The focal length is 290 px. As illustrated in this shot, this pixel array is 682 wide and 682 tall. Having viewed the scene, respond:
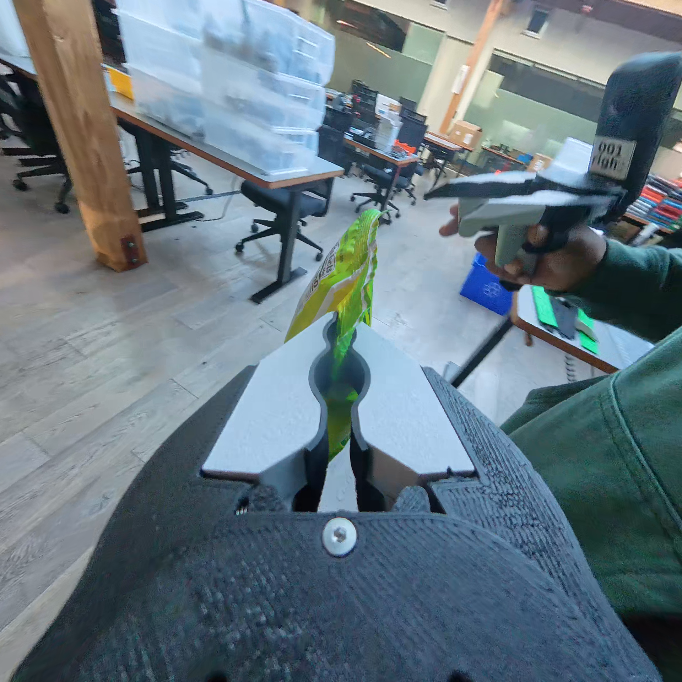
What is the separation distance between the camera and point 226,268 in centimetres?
202.6

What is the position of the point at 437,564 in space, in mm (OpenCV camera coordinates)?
(16, 37, 47)

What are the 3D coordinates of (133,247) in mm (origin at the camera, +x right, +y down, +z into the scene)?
(-1234, -555, 1704)

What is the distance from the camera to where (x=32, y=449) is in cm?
99.7

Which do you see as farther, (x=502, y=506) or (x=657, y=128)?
(x=657, y=128)

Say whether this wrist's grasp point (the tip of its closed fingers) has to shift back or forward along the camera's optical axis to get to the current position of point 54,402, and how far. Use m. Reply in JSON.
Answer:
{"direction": "forward", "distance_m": 0.966}

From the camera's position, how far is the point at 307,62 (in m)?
1.18

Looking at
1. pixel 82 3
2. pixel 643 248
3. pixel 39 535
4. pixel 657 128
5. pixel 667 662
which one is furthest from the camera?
pixel 82 3

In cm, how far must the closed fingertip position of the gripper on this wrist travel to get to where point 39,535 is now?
128.6

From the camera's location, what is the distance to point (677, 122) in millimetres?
4753

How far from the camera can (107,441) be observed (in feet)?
3.53

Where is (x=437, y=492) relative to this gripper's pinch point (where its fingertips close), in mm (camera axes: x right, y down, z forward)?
(20, 47, -92)

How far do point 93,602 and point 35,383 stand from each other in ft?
5.34

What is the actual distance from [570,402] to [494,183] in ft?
0.74

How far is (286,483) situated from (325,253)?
8.742 ft

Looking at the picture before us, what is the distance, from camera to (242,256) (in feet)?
7.20

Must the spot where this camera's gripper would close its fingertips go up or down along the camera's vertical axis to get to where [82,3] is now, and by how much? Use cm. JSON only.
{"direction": "up", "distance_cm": 125.6}

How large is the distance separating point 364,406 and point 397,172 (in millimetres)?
3388

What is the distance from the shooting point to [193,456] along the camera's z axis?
0.221 ft

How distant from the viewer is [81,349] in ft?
4.29

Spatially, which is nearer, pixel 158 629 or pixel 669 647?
pixel 158 629

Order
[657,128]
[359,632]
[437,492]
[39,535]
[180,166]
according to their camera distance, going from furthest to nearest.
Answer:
[180,166]
[39,535]
[657,128]
[437,492]
[359,632]

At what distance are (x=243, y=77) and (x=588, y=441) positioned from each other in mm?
1599

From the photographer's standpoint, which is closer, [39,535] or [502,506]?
[502,506]

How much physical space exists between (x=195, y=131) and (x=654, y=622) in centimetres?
191.9

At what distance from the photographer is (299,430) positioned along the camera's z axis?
0.243 feet

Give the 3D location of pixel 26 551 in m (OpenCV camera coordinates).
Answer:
(-0.904, 0.607, 0.823)
